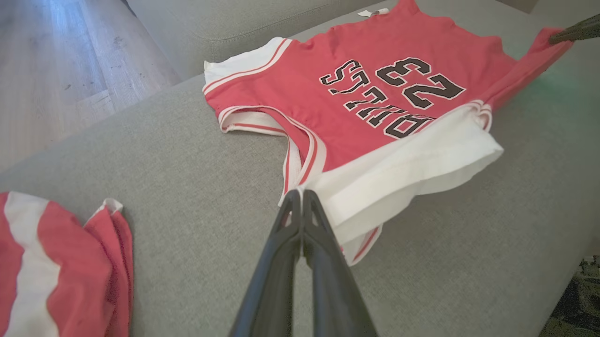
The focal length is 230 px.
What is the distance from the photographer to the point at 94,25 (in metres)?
1.207

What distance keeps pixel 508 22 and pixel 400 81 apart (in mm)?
338

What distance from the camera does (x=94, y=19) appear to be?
1.247m

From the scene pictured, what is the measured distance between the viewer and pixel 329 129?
0.810 ft

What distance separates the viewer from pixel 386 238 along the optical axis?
200 mm

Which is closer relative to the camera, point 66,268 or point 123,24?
point 66,268

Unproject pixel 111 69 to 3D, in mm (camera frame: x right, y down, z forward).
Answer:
(-835, -485, 979)

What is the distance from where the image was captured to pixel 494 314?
0.591 feet

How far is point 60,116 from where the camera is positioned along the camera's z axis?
83.2 centimetres

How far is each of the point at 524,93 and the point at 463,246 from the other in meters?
0.255

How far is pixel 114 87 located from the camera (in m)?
0.912

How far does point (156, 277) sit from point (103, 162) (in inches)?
6.25

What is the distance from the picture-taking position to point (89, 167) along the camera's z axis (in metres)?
0.249

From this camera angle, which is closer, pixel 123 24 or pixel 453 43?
pixel 453 43

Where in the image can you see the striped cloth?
(56,271)

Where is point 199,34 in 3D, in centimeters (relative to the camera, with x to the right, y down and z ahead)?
(-21.4, -30.7, 47.8)

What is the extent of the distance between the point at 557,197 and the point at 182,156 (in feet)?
1.331

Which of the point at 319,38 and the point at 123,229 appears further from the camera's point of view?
the point at 319,38
